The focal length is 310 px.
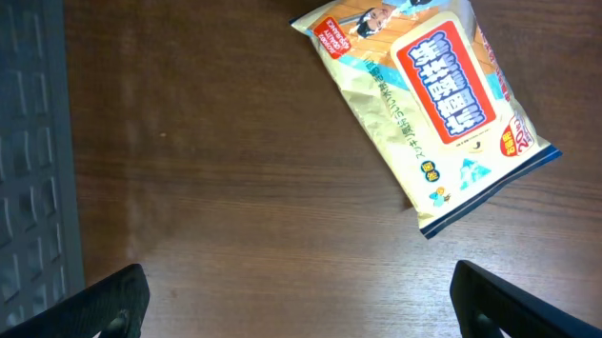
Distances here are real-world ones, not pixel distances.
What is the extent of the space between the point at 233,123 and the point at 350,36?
4.68 inches

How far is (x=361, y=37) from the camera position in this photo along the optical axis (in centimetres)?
22.6

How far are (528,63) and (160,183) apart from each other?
34.6 centimetres

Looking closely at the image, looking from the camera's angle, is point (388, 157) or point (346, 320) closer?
point (388, 157)

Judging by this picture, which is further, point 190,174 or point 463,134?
point 190,174

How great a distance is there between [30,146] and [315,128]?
215 millimetres

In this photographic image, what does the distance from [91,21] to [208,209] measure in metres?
0.181

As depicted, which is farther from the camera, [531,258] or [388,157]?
[531,258]

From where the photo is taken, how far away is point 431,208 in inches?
10.65

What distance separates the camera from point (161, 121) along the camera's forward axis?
0.266 meters

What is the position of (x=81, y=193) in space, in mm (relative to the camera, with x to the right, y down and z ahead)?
(-197, 22, 276)

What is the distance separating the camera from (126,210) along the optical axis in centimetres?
28.2

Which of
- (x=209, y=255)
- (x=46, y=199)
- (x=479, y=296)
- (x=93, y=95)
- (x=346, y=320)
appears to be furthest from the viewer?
(x=346, y=320)

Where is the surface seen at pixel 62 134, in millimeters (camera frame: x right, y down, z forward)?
(-198, -28, 255)

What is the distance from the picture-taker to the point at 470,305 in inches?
3.32

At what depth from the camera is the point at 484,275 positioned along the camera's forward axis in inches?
3.20

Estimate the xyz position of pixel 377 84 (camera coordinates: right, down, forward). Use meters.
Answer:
(0.062, -0.069, 0.250)

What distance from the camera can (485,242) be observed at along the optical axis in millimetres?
310

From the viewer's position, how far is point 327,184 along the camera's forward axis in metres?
0.287

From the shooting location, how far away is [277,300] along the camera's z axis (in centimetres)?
31.2

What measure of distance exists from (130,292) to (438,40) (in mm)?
240

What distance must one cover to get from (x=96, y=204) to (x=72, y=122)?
7.4cm

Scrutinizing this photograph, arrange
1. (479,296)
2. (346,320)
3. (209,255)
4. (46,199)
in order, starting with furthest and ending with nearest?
(346,320) > (209,255) > (46,199) > (479,296)
